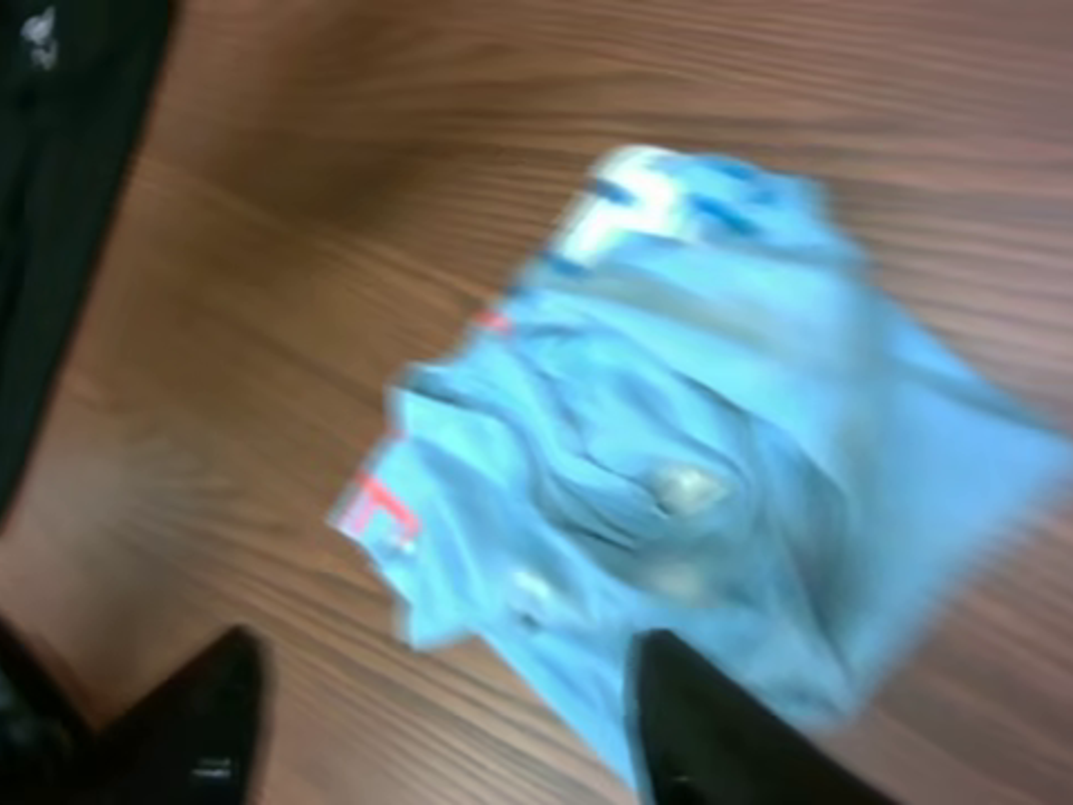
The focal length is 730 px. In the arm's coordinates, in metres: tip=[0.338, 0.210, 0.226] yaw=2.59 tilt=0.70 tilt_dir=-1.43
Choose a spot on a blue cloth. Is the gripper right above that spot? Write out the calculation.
Blue cloth: at (700, 457)
Where the gripper would land: (697, 539)
Gap right in the image ≈ 0.003 m
Gap up in the image ≈ 0.029 m
Image right, in the arm's axes = (cos(yaw), sin(yaw)) = (cos(2.59), sin(2.59)) = (-0.852, 0.524)
Image up, in the arm's axes = (-sin(yaw), cos(yaw)) = (-0.524, -0.852)
Move = gap right · image right + gap up · image up = 0.003 · (-0.852, 0.524) + 0.029 · (-0.524, -0.852) = (-0.018, -0.023) m
Target = tip + move = (0.338, 0.210) + (-0.018, -0.023) = (0.320, 0.187) m
Length of the move = √((-0.018)² + (-0.023)²) = 0.029 m
Lined up (within 0.02 m)? 0.029 ≥ 0.02, so no
